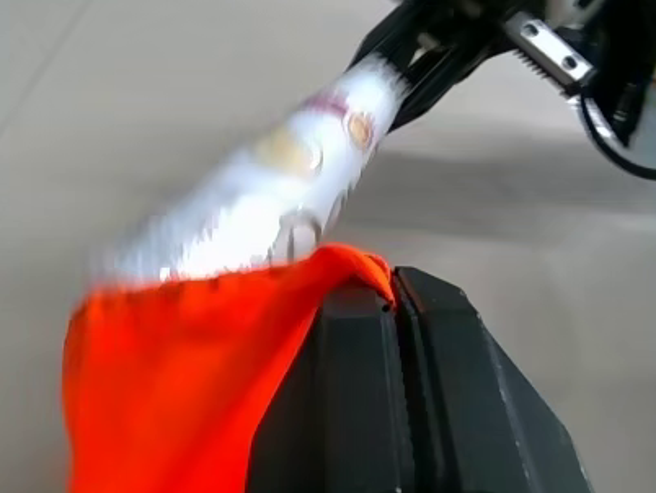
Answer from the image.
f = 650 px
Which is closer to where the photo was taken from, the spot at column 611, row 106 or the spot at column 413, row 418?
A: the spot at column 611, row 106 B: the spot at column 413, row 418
B
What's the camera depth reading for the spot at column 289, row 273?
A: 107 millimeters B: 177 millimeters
A
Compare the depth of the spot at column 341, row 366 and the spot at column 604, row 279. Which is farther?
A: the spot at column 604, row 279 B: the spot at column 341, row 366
A
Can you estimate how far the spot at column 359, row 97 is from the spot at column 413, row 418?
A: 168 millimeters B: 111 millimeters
A
